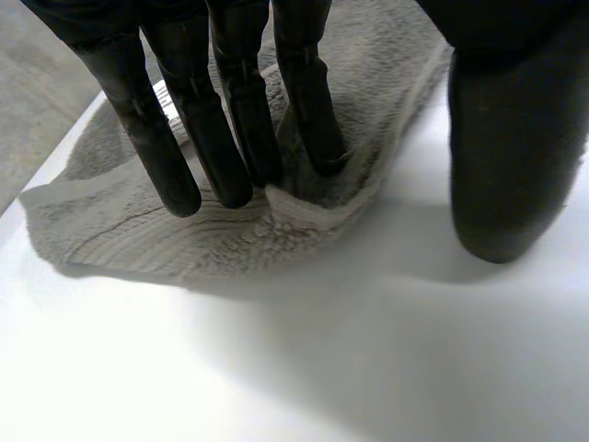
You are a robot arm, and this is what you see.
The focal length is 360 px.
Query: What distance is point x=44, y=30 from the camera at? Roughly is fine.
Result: 22 inches
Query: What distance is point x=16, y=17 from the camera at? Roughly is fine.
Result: 21 inches
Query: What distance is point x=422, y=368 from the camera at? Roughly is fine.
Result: 5 inches
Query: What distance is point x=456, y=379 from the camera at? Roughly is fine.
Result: 5 inches
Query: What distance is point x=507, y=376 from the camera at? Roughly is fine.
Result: 4 inches
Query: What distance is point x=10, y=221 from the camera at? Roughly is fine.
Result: 19 inches
